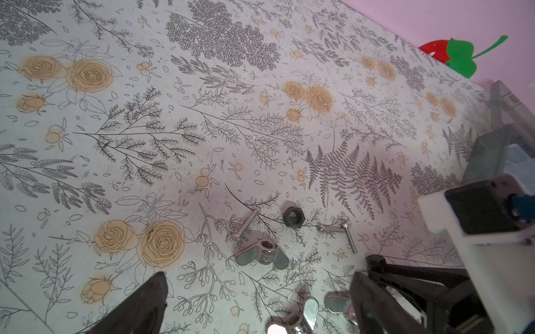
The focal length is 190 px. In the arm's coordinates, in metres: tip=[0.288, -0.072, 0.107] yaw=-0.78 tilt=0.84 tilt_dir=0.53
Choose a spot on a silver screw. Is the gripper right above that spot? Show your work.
Silver screw: pixel (235, 235)
Going straight down, the gripper lands at: (233, 261)
Gap right in the image ~ -0.001 m
Gap up in the image ~ 0.022 m
Image right, in the arm's axes = (cos(yaw), sin(yaw)) = (cos(-0.78), sin(-0.78)) = (0.711, -0.703)
Image up, in the arm's axes = (-sin(yaw), cos(yaw)) = (0.703, 0.711)
Move = gap right * image right + gap up * image up = -0.001 * (0.711, -0.703) + 0.022 * (0.703, 0.711) = (0.015, 0.016) m
Goal = tip + move = (0.288, -0.072) + (0.015, 0.016) = (0.303, -0.056) m
Length of the move = sqrt(0.015**2 + 0.016**2) = 0.022 m
Lined up (within 0.02 m)? 0.022 >= 0.02, so no
